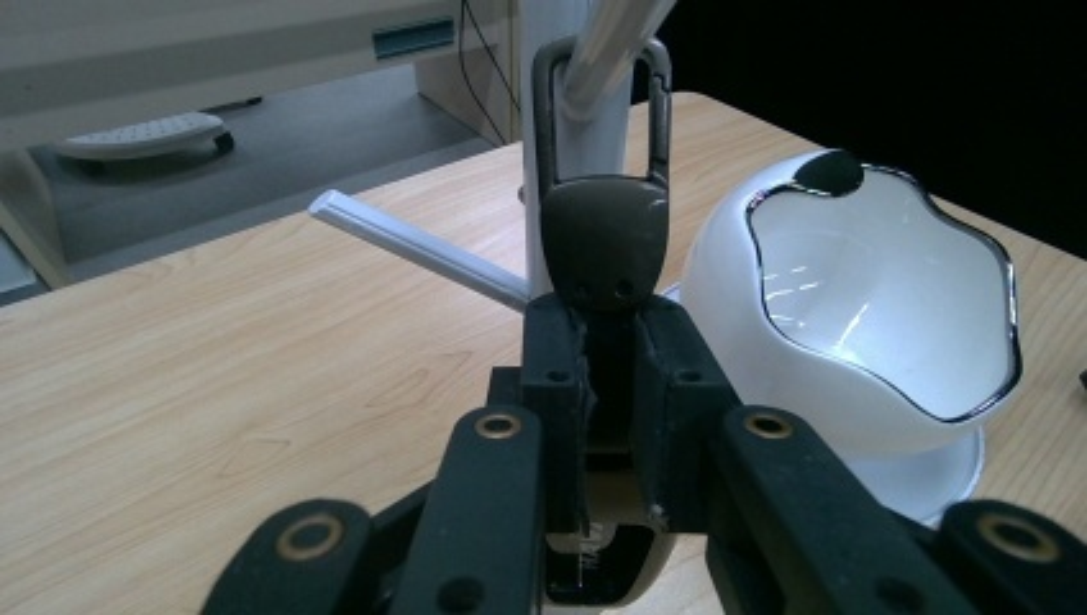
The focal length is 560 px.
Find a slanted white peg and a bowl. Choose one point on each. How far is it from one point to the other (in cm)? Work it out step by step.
Slanted white peg: at (616, 39), depth ≈ 8.3 cm
Bowl: at (729, 257), depth ≈ 21.0 cm
Gap in the image plane ≈ 6.3 cm
Depth gap = 21.0 - 8.3 = 12.7 cm
Total distance = √(gap in the image plane² + depth gap²) = √(6.3² + 12.7²) = 14.2 cm
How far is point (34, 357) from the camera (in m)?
0.295
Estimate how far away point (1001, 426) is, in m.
0.275
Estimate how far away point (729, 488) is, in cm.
7.1
